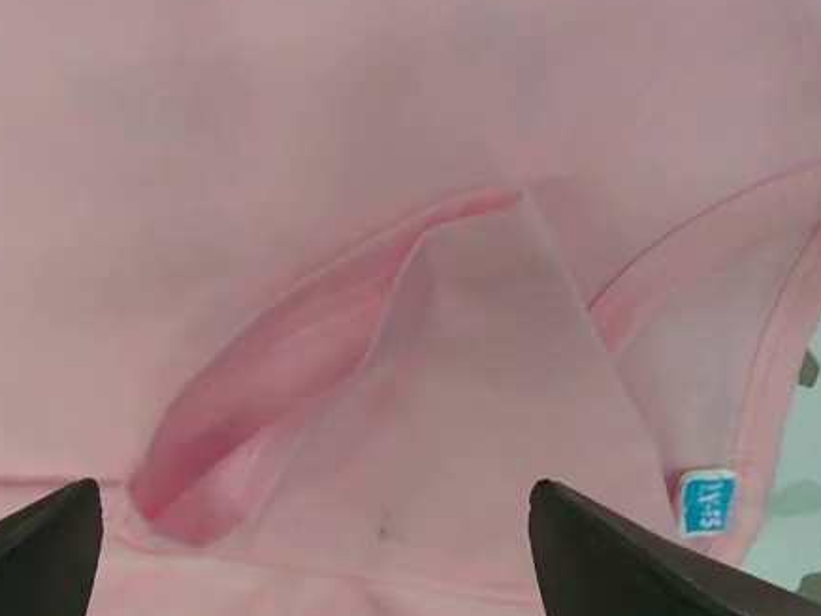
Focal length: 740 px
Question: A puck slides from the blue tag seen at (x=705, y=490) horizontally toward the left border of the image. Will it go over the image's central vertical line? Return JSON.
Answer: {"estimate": "yes"}

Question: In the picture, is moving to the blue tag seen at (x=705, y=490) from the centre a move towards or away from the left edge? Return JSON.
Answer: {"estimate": "away from"}

